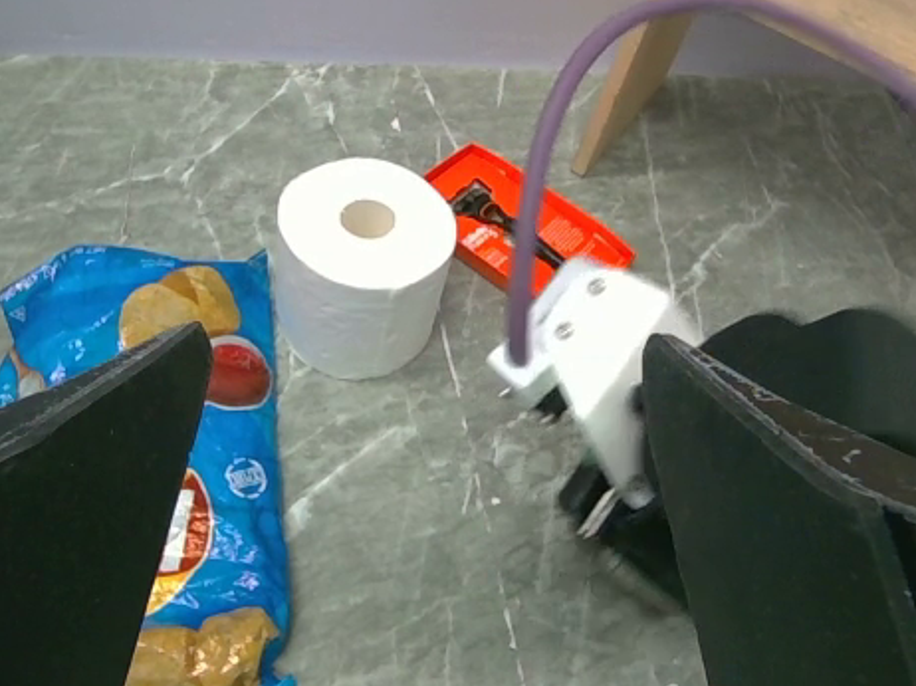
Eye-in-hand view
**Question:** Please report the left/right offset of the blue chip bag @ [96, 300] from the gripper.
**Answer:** 0.215 meters to the left

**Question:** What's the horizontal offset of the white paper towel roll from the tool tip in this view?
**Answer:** 0.052 meters to the left

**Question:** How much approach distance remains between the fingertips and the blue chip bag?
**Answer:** 0.196 meters

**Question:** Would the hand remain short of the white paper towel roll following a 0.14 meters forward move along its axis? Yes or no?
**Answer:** yes

